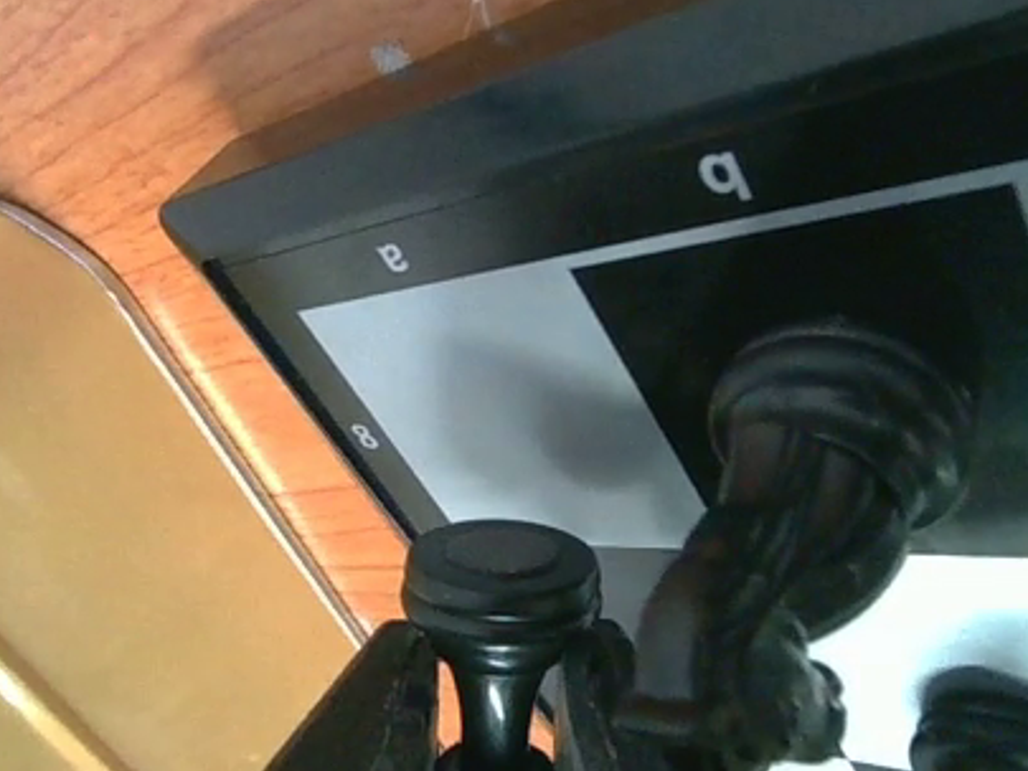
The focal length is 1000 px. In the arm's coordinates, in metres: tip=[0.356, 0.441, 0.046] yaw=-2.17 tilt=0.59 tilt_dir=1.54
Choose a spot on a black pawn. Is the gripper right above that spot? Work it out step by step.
Black pawn: at (1016, 767)
Spot straight below the gripper: (509, 658)
Offset right in the picture: about 0.042 m
Offset up in the picture: about 0.007 m (measured parallel to the ground, though from here the point appears below the landing spot)
Picture right, in the arm's axes = (cos(yaw), sin(yaw)) = (cos(-2.17), sin(-2.17)) = (-0.564, -0.826)
Picture up, in the arm's axes = (-sin(yaw), cos(yaw)) = (0.826, -0.564)
Move = offset right * picture right + offset up * picture up = 0.042 * (-0.564, -0.826) + 0.007 * (0.826, -0.564) = (-0.018, -0.039) m
Target = tip + move = (0.356, 0.441) + (-0.018, -0.039) = (0.338, 0.402) m
Length of the move = sqrt((-0.018)^2 + (-0.039)^2) = 0.043 m
Lined up (within 0.02 m)? 0.043 >= 0.02, so no
